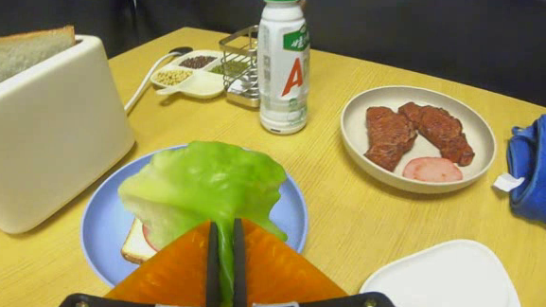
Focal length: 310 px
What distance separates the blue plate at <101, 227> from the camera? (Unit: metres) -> The depth is 0.250 metres.
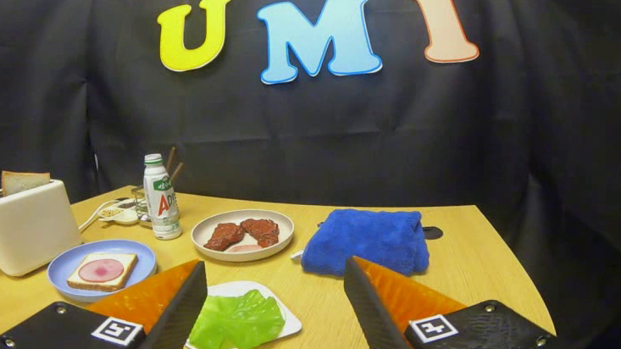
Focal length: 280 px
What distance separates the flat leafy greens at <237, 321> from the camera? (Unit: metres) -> The depth is 0.276 metres.
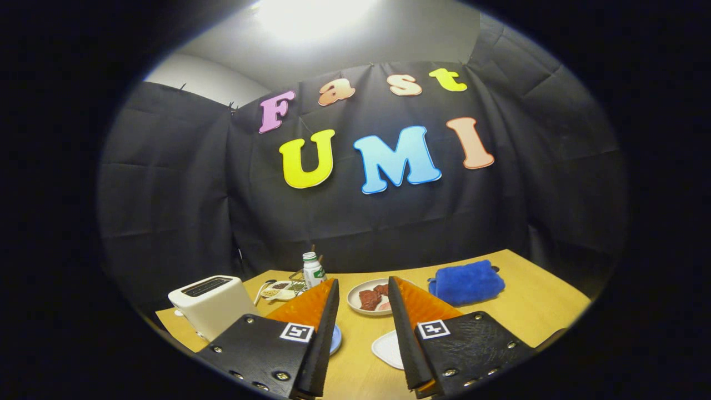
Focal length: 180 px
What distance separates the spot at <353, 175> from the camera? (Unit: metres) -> The depth is 0.812 metres.
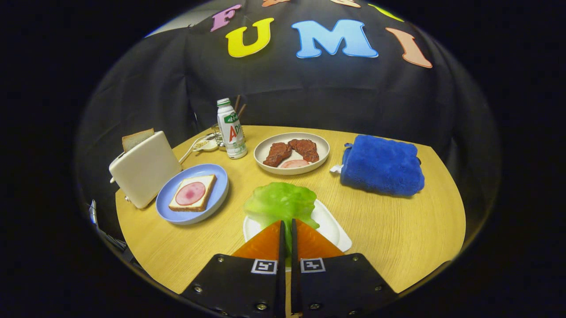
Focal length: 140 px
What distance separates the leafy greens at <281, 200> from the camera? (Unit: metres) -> The depth is 0.161 metres.
